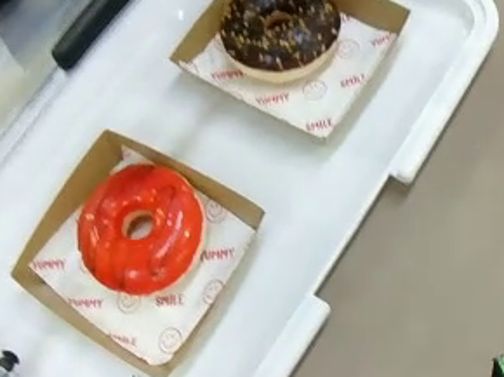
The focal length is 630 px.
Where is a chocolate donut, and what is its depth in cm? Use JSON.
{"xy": [278, 28], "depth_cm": 45.5}
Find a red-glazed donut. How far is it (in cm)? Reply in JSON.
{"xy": [143, 193], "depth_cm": 41.7}
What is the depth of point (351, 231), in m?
0.413
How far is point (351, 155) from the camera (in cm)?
44.6
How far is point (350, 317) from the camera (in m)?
0.414
